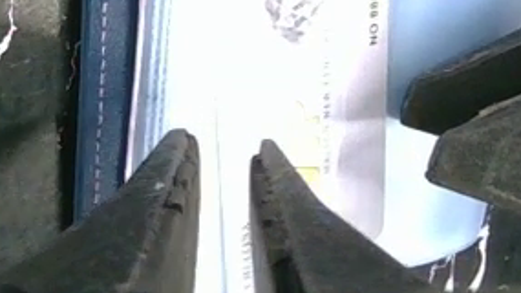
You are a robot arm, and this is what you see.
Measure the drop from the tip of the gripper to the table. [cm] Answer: 3.3
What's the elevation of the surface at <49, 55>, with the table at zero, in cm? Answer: 0.0
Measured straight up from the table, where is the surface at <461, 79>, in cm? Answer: 2.5
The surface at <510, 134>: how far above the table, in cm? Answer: 5.5
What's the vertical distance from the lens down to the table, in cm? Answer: 14.2
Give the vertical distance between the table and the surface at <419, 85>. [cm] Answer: 1.8
